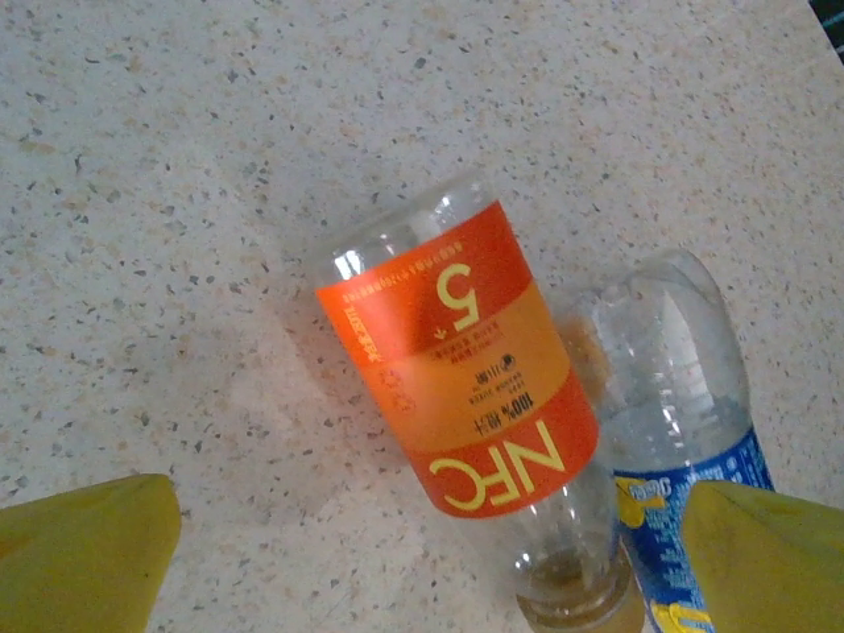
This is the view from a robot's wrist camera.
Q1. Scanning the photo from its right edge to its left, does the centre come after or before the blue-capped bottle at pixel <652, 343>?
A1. After.

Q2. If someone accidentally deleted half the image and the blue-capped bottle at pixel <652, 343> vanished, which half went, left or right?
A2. Right.

